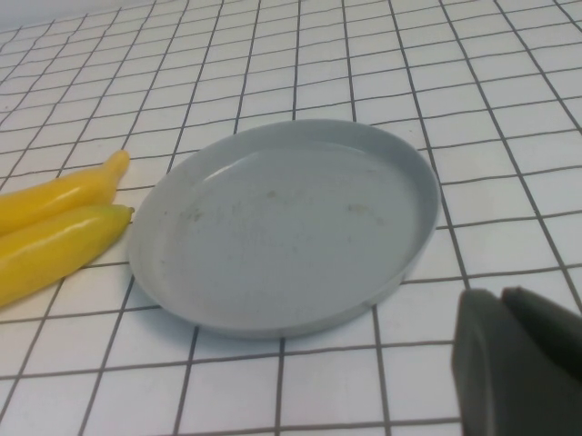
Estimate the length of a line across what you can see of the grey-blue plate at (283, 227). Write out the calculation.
Real span: about 19.1 cm
Edge pixels: (130, 266), (439, 192)
Apparent span = sqrt((439 - 130)^2 + (266 - 192)^2) = 318 px
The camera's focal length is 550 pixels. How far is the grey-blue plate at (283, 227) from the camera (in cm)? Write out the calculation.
Distance = focal length * real span / apparent span = 550 * 19.1 / 318 = 33.0 cm
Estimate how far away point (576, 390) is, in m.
0.078
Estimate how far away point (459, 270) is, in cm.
30.8
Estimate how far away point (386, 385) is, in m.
0.264
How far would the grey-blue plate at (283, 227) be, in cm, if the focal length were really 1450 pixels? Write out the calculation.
Distance = focal length * real span / apparent span = 1450 * 19.1 / 318 = 87.1 cm
